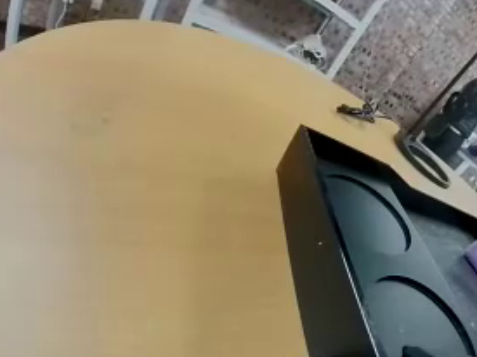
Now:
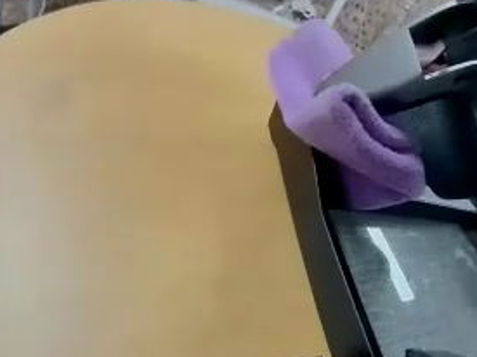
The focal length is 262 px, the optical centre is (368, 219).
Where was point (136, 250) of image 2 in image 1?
[201, 297]
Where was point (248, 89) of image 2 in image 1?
[284, 132]
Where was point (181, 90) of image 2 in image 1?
[223, 128]
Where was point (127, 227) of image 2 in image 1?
[189, 272]
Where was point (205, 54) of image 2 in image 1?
[240, 91]
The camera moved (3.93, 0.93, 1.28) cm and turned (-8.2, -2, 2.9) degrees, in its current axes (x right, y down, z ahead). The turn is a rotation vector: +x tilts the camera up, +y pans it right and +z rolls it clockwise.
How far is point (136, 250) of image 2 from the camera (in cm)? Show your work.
Match in image 1: (201, 297)
Lens distortion: too large to triangulate
Depth by eye: about 10.2 cm
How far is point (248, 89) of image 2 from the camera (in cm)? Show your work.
Match in image 1: (284, 132)
Lens distortion: too large to triangulate
Depth by eye: about 26.0 cm
